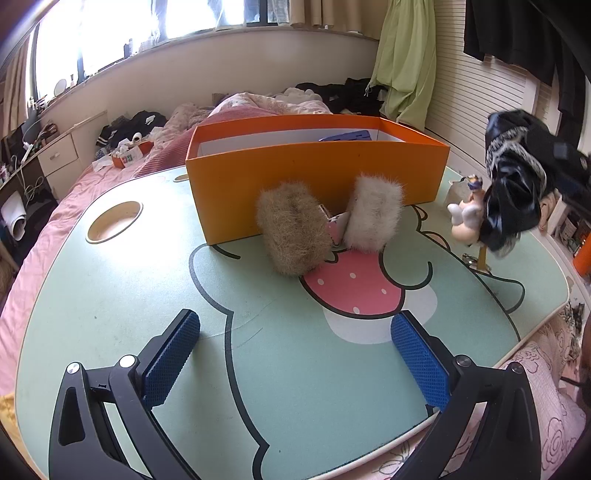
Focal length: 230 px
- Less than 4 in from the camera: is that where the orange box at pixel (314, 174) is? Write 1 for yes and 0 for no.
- 0
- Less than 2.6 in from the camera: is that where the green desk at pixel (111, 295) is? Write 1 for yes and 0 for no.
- 0
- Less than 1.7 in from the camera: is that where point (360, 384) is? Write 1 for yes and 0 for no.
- 0
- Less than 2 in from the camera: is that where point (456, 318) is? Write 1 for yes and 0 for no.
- 0
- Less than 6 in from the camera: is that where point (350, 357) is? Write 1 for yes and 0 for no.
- 1
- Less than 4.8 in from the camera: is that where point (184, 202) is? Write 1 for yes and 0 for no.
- 0
